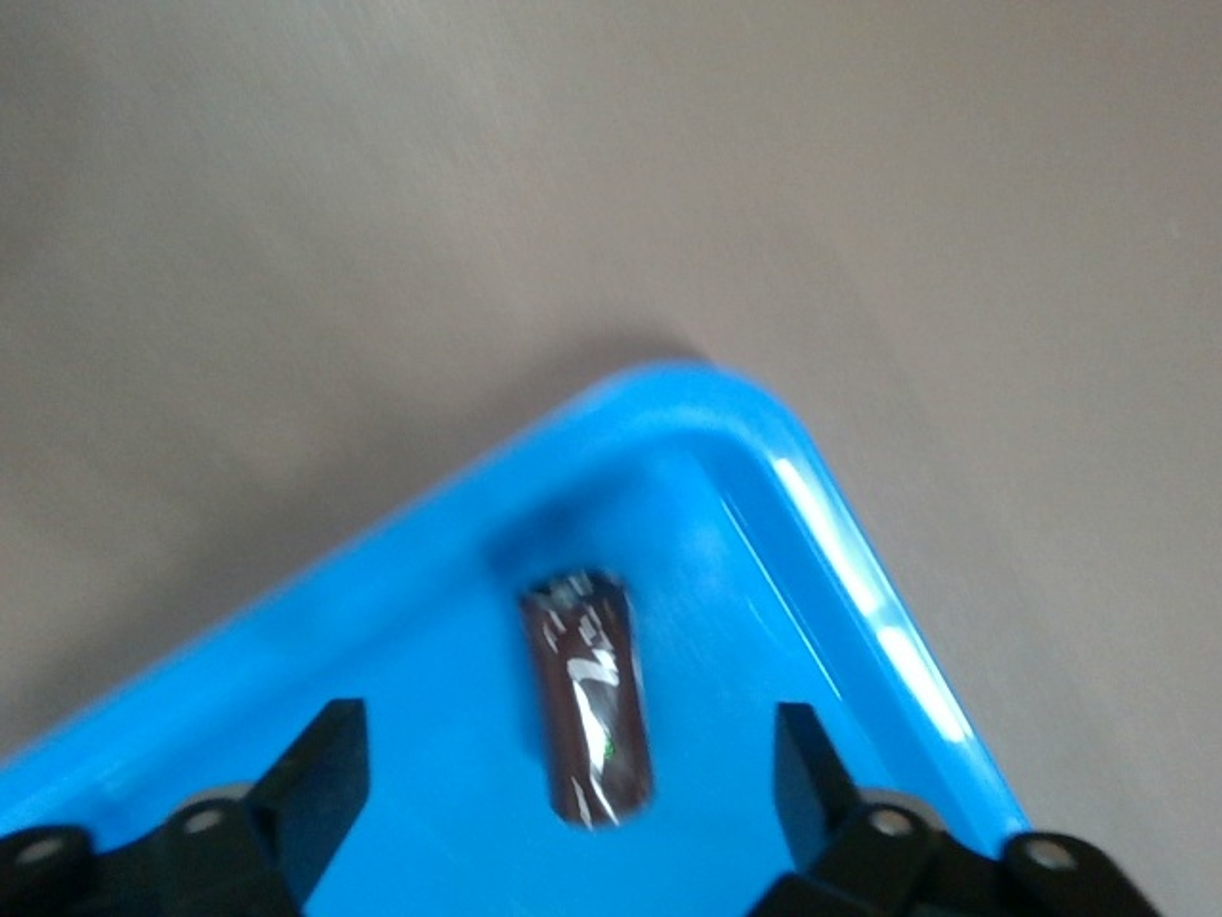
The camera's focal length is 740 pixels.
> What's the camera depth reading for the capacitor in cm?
18.8
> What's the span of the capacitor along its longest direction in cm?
6.7
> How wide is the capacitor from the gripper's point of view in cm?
2.5
